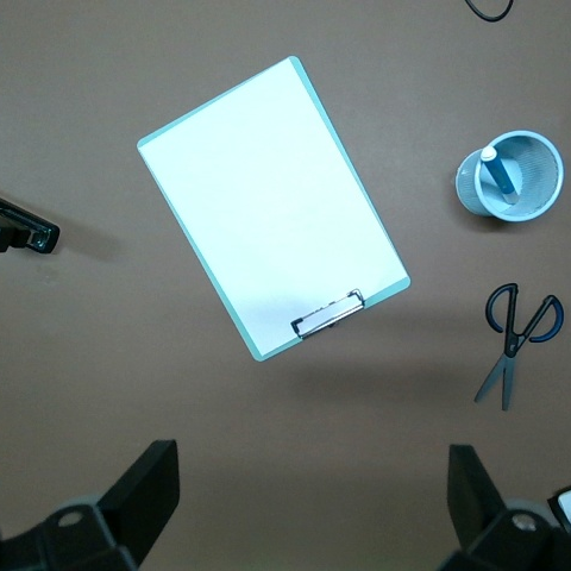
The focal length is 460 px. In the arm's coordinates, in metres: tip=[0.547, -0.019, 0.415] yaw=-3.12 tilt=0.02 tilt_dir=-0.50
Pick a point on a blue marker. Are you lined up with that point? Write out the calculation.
Blue marker: at (489, 155)
Where the gripper would land: (342, 301)
Offset right in the picture ≈ 0.144 m
Offset up in the picture ≈ 0.155 m
Picture right, in the arm's axes = (cos(yaw), sin(yaw)) = (cos(-3.12), sin(-3.12)) = (-1.000, -0.022)
Picture up, in the arm's axes = (-sin(yaw), cos(yaw)) = (0.022, -1.000)
Move = offset right · picture right + offset up · picture up = 0.144 · (-1.000, -0.022) + 0.155 · (0.022, -1.000) = (-0.141, -0.158) m
Goal = tip + move = (0.547, -0.019) + (-0.141, -0.158) = (0.406, -0.177) m
Distance to move = √((-0.141)² + (-0.158)²) = 0.212 m
Lined up (within 0.02 m)? 0.212 ≥ 0.02, so no
